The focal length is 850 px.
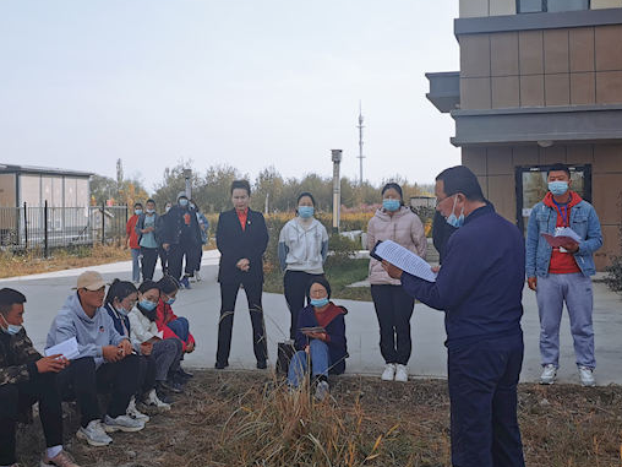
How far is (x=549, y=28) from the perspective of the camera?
15096mm

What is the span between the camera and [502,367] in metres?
4.08

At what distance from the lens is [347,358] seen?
8.01 metres

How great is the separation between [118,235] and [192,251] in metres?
12.9

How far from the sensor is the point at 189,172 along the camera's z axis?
3333 cm

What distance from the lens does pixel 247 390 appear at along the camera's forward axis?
694 centimetres

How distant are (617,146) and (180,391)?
10512mm

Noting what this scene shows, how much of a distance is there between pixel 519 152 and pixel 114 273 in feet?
28.0

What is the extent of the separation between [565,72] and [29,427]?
11.9m

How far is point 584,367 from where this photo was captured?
23.7 feet

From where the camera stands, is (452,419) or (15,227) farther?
(15,227)

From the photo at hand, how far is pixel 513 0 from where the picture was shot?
15.3 m

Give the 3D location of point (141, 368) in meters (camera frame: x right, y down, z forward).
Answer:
(-1.27, 1.00, 6.38)

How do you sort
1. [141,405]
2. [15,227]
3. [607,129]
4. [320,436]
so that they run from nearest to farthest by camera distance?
[320,436]
[141,405]
[607,129]
[15,227]

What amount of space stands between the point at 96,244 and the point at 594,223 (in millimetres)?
21257

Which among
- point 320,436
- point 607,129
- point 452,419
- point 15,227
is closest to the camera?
point 452,419

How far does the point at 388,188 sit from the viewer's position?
768 cm

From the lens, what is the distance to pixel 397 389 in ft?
24.0

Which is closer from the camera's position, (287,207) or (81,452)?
(81,452)

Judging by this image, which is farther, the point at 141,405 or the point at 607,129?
the point at 607,129

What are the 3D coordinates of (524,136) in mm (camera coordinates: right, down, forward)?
(3613, -1657, 14675)

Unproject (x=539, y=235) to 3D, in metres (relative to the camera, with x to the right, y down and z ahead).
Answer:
(1.89, 0.01, 7.23)

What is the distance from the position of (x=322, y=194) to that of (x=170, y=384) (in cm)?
3324
